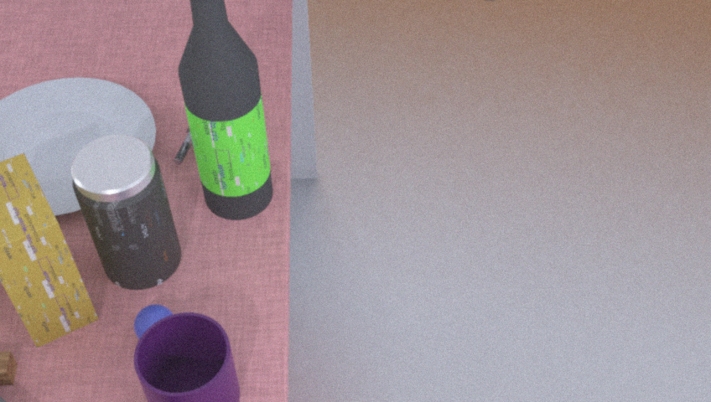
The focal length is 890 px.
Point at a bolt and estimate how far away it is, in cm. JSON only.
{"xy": [184, 148], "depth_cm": 101.6}
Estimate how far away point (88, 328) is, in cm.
87.5
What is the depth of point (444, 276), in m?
1.828
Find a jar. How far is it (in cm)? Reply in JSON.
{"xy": [127, 211], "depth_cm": 80.6}
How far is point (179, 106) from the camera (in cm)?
107.8
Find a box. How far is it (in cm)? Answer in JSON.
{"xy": [38, 259], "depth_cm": 78.0}
